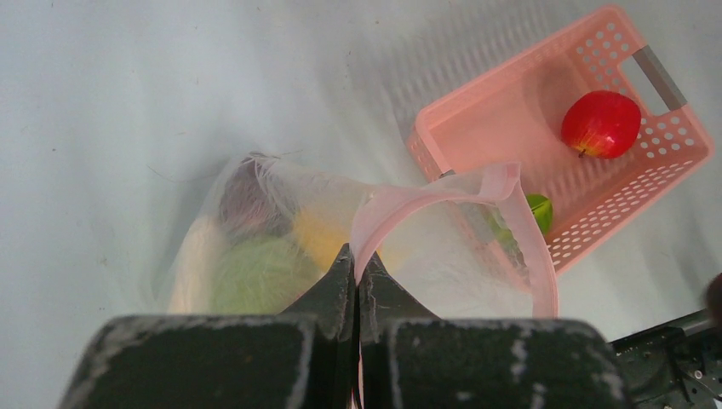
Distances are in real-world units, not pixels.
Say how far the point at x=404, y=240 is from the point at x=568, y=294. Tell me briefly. About 21.5 centimetres.
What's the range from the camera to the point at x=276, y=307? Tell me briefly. Maybe 38.7 centimetres.
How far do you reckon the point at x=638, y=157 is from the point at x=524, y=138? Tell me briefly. Looks like 15.7 centimetres.
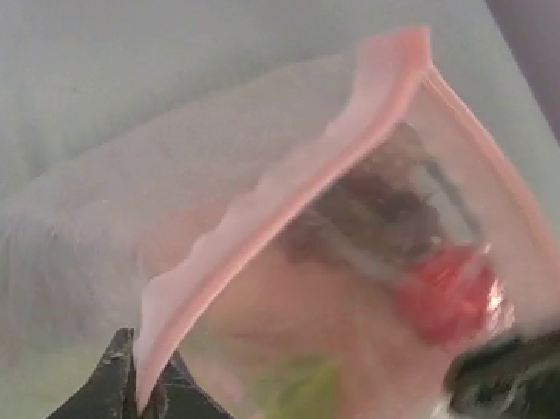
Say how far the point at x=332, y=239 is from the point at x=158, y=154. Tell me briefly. About 15.6 centimetres.
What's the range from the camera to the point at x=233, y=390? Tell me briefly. Maybe 46.0 centimetres.
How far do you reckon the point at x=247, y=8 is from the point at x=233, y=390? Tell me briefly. Looks like 39.2 centimetres.
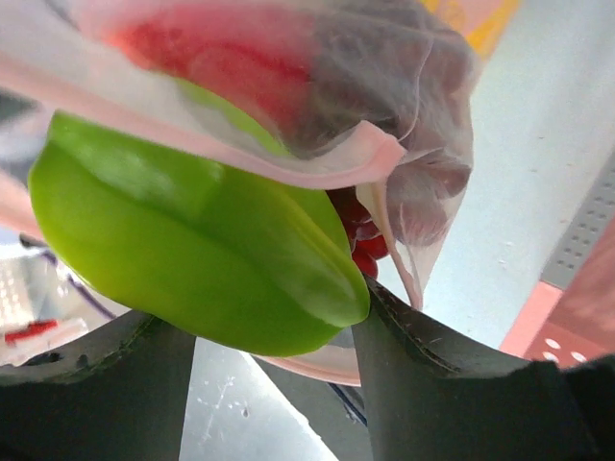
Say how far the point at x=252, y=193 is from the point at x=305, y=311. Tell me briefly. About 3.6 centimetres.
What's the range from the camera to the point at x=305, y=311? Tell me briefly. Maybe 10.6 centimetres.
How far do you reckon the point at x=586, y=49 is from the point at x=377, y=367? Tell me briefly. Looks like 23.1 centimetres.
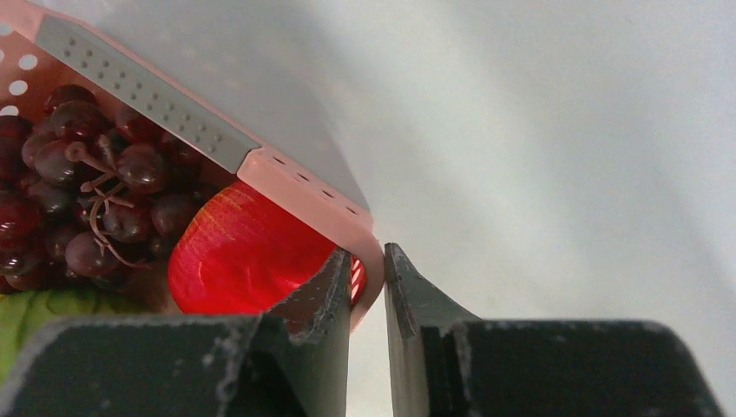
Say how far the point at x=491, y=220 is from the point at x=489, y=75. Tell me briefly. About 7.7 centimetres.
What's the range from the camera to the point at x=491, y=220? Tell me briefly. Maybe 20.9 centimetres.
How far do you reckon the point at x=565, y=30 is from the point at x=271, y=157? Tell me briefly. Looks like 15.9 centimetres.
